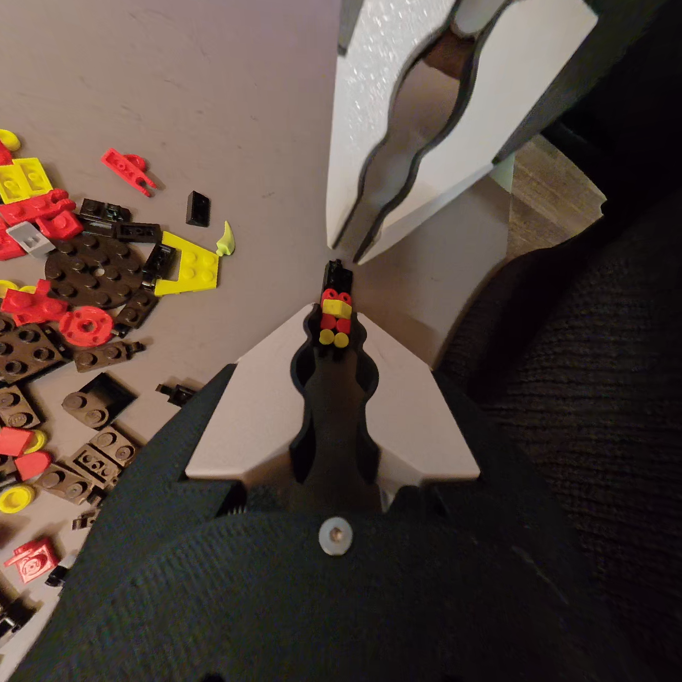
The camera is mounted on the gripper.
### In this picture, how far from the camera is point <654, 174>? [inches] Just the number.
8.4

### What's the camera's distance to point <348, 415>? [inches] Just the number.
5.9

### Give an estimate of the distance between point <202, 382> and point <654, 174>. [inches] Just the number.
13.4

